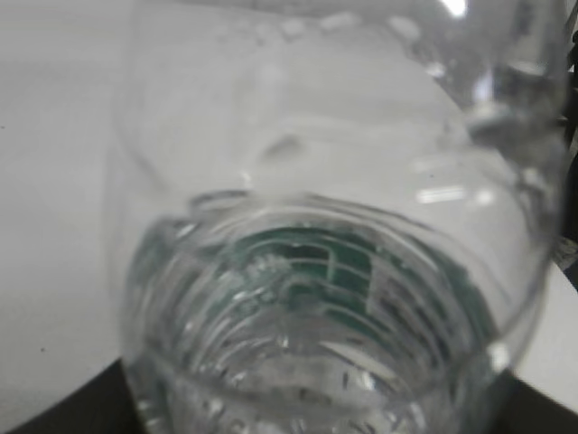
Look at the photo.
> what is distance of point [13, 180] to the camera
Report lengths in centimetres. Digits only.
23.5
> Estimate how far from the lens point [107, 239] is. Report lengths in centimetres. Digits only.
22.2
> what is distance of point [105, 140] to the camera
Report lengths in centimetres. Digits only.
28.0
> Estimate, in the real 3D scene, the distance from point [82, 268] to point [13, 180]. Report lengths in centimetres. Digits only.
7.8
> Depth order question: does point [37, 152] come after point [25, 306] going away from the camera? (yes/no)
yes
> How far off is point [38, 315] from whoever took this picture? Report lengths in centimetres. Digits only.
17.3
